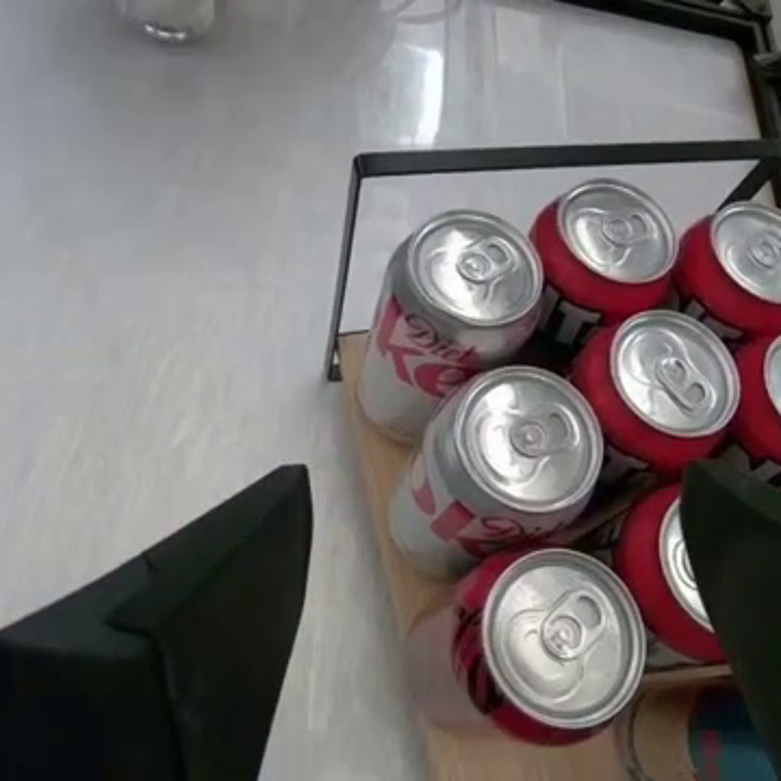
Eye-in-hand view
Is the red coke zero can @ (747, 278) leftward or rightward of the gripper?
right
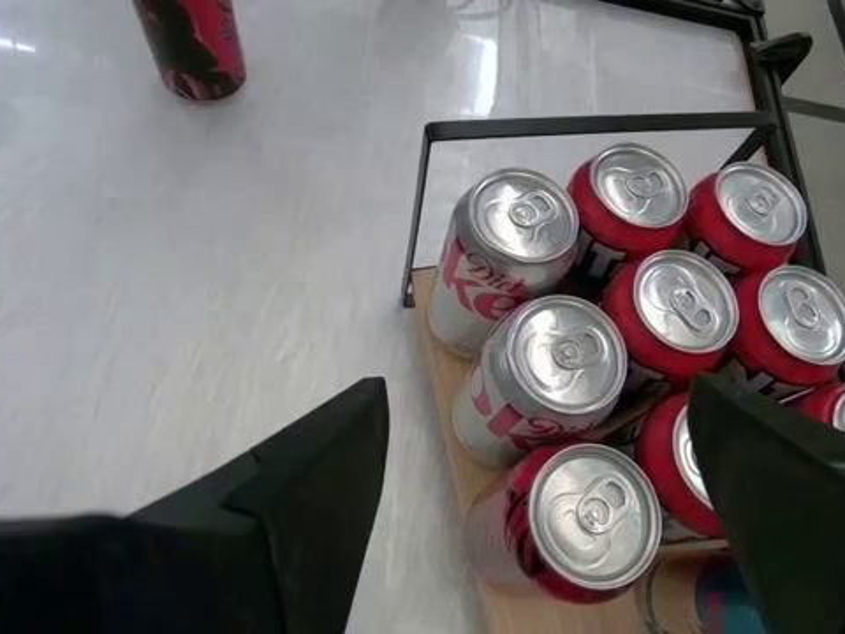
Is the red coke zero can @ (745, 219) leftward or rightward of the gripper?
right
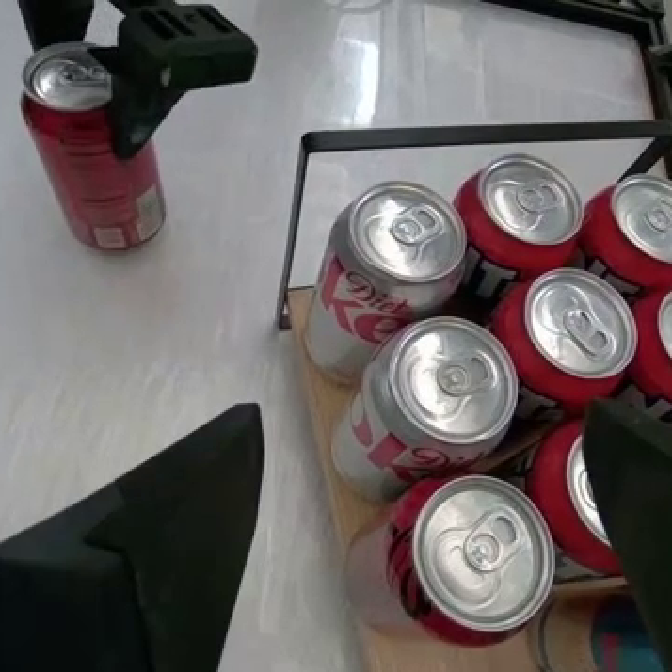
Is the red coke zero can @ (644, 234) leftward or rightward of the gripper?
right
